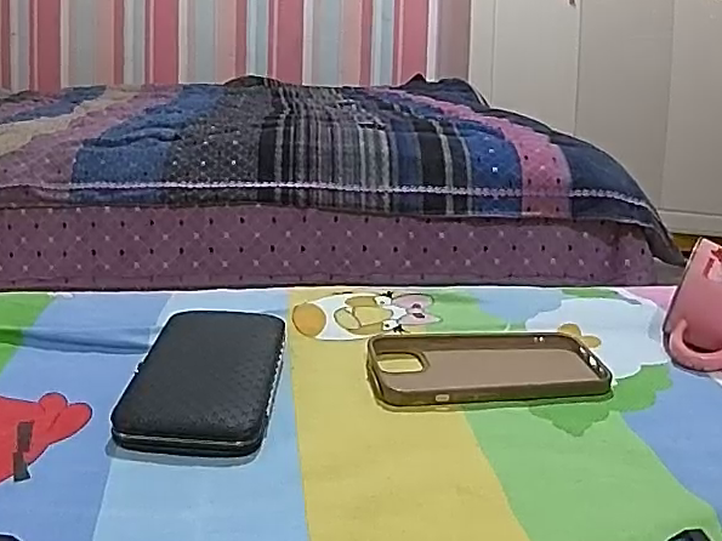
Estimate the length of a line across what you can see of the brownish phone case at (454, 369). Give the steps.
True size ≈ 15.7 cm
Endpoints: (368, 370), (606, 368)
Size in the image = √((606 − 368)² + (370 − 368)²) = 238 px
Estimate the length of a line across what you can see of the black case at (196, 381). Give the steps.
True size ≈ 8.2 cm
Endpoints: (134, 376), (274, 389)
Size in the image = √((274 − 134)² + (389 − 376)²) = 141 px
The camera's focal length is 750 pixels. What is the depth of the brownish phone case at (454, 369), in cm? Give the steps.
Depth = focal length × true size / size in the image = 750 × 15.7 / 238 = 49.5 cm
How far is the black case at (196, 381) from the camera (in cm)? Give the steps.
Depth = focal length × true size / size in the image = 750 × 8.2 / 141 = 43.6 cm
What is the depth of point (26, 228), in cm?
118.1
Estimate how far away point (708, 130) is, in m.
2.587
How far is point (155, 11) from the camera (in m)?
2.905
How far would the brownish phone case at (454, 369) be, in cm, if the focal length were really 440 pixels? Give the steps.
Depth = focal length × true size / size in the image = 440 × 15.7 / 238 = 29.0 cm
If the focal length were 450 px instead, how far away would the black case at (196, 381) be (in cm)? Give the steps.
Depth = focal length × true size / size in the image = 450 × 8.2 / 141 = 26.2 cm
